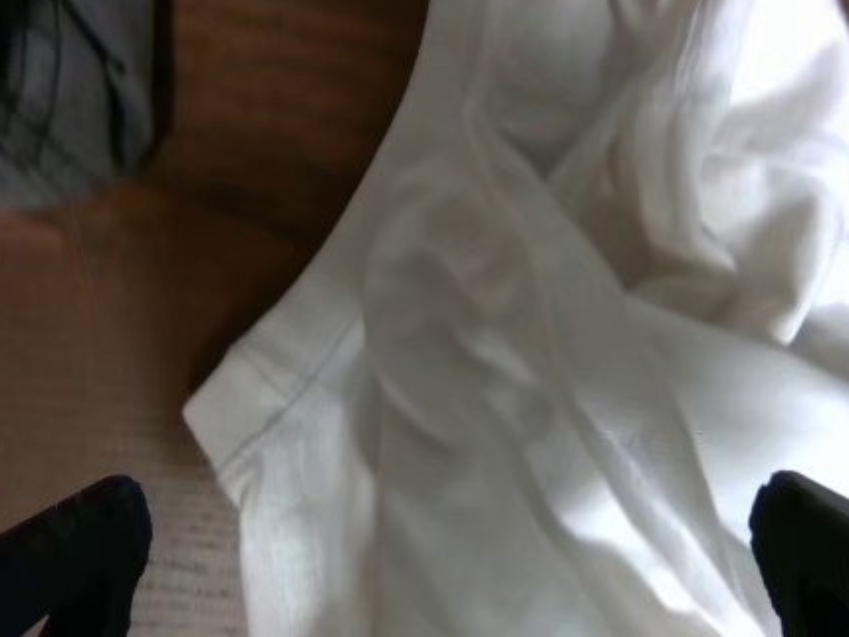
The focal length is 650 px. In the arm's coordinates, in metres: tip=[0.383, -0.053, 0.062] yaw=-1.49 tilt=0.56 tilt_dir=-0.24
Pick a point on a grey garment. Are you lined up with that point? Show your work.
Grey garment: pixel (14, 122)
Going straight down, the gripper lands at: (399, 435)
Gap right in the image ~ -0.083 m
Gap up in the image ~ 0.068 m
Image right, in the arm's axes = (cos(yaw), sin(yaw)) = (cos(-1.49), sin(-1.49)) = (0.081, -0.997)
Image up, in the arm's axes = (-sin(yaw), cos(yaw)) = (0.997, 0.081)
Move = gap right * image right + gap up * image up = -0.083 * (0.081, -0.997) + 0.068 * (0.997, 0.081) = (0.061, 0.088) m
New position = tip + move = (0.383, -0.053) + (0.061, 0.088) = (0.444, 0.035) m
Distance to move = sqrt(0.061**2 + 0.088**2) = 0.107 m
Lined up (within 0.02 m)? 0.107 >= 0.02, so no
